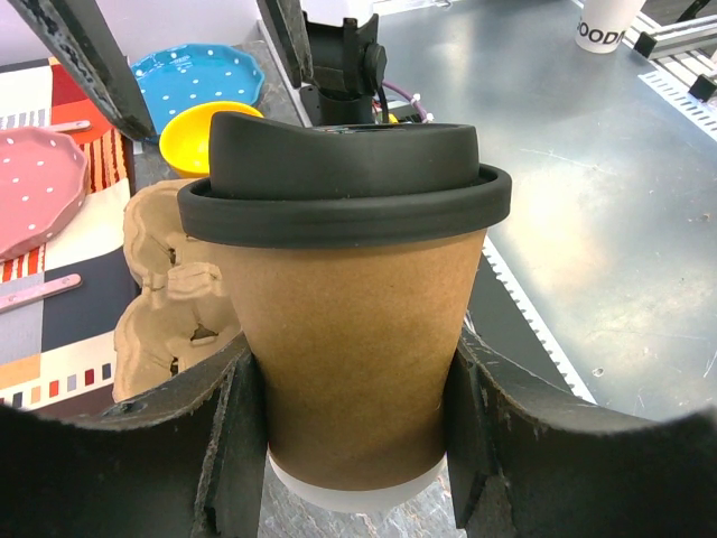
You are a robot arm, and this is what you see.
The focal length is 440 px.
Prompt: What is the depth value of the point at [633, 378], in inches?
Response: 14.5 in.

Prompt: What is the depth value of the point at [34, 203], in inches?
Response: 18.4 in.

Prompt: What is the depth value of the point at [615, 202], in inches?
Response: 18.9 in.

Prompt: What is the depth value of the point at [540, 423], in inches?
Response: 2.5 in.

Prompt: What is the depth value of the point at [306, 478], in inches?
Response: 4.7 in.

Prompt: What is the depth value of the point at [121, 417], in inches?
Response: 2.6 in.

